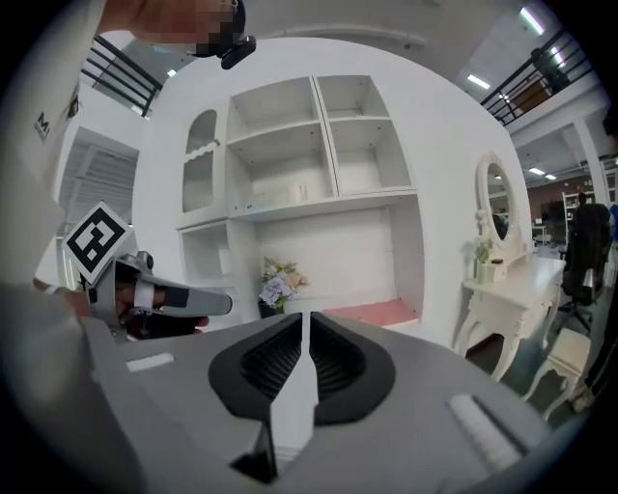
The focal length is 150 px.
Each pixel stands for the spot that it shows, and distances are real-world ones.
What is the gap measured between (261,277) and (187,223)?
43.5cm

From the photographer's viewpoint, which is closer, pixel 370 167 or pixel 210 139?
pixel 210 139

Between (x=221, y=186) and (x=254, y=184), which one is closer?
(x=221, y=186)

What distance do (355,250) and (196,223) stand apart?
75.0 centimetres

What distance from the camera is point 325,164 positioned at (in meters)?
0.561

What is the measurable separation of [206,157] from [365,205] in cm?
74.4

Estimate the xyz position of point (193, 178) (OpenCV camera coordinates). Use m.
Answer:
(-0.513, -0.297, 0.518)

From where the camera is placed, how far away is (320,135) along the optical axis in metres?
0.533

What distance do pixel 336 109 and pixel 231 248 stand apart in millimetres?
844

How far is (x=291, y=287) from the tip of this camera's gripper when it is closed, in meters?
0.516

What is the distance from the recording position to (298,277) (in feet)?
2.306

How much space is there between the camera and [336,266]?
2.439 feet

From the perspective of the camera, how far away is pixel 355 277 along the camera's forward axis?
0.738m

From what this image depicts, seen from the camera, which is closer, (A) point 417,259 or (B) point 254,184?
(A) point 417,259

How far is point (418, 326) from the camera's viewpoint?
19.90 inches

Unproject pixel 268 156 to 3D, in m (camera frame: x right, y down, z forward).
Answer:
(-0.202, -0.445, 0.661)

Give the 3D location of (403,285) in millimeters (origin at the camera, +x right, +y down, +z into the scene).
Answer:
(470, 202, 640)

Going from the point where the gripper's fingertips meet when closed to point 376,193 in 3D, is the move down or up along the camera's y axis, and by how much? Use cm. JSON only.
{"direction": "up", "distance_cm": 23.3}

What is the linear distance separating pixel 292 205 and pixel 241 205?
274mm

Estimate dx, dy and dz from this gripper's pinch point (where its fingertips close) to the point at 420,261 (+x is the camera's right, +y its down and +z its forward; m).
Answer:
(0.449, 0.016, 0.387)

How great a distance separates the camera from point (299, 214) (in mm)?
682

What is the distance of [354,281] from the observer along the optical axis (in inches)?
29.07

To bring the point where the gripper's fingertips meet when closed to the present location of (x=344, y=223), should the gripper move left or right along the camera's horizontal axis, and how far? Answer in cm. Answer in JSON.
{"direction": "right", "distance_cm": 19.0}

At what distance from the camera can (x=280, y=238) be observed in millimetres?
760

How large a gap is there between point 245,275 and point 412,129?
1.048 metres
